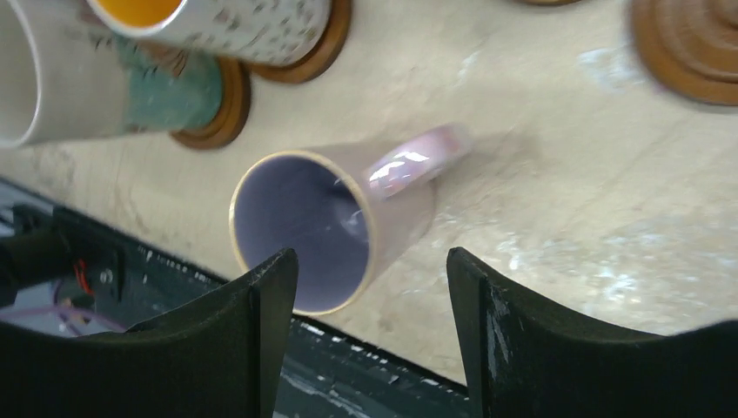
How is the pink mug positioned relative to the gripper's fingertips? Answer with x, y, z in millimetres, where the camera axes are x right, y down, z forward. (-32, -26, 138)
